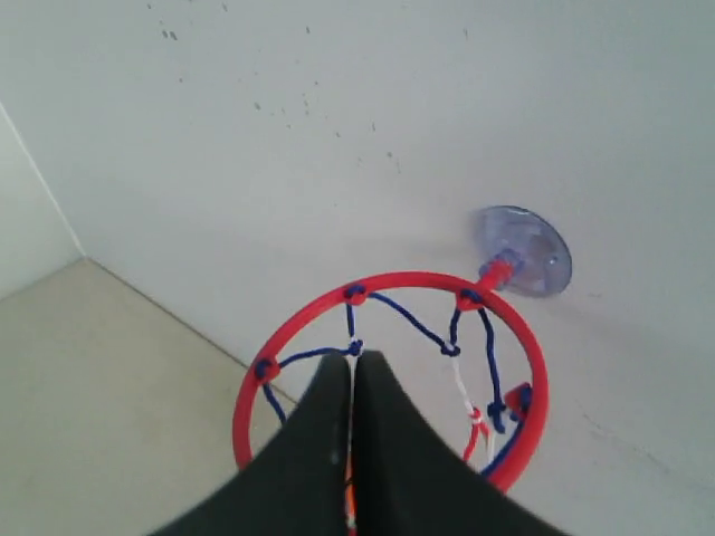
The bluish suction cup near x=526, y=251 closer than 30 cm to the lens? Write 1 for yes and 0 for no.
1
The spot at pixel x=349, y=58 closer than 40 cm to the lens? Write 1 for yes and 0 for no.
1
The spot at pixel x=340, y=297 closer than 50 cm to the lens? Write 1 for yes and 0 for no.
1
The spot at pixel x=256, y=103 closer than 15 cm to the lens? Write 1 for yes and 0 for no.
0
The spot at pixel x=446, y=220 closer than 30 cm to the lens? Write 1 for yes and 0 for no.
1
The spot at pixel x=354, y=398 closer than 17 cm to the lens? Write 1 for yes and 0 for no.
1
